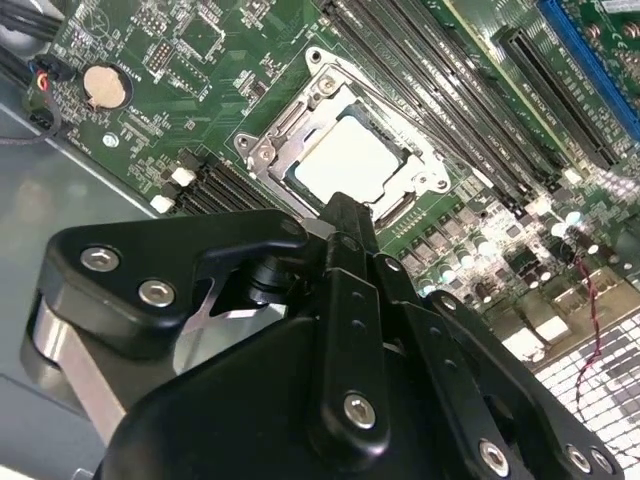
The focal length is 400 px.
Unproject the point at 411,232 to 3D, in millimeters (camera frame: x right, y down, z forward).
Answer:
(55, -3, 235)

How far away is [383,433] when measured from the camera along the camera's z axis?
0.203 ft

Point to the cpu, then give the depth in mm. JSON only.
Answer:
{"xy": [345, 159], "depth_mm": 205}

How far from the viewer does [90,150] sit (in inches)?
8.40

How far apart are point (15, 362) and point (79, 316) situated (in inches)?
3.16

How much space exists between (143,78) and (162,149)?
3.6cm

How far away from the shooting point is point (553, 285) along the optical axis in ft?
0.801

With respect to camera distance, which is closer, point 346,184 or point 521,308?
point 346,184

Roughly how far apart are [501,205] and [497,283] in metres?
0.055

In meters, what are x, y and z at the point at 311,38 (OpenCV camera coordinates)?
(-0.003, -0.094, 0.186)

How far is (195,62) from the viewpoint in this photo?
192 mm

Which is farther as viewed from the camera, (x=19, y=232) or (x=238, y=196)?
(x=238, y=196)

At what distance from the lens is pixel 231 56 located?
7.50 inches

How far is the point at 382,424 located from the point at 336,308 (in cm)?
2.7

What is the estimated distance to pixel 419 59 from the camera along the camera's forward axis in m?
0.188

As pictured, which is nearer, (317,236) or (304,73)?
(317,236)

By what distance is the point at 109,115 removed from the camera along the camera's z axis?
204mm

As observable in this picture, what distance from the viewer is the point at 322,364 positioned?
0.232 ft
